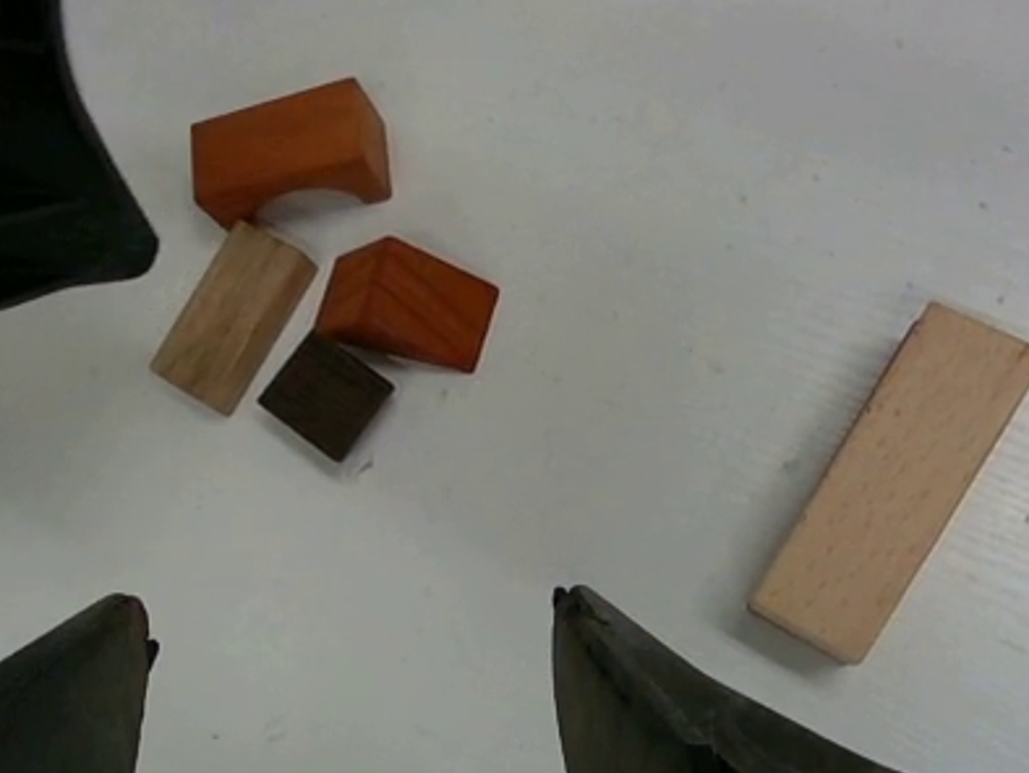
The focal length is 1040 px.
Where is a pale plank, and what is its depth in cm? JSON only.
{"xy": [899, 481], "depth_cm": 24.9}
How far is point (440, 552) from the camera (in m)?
0.315
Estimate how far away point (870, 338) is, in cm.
28.6
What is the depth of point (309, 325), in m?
0.345
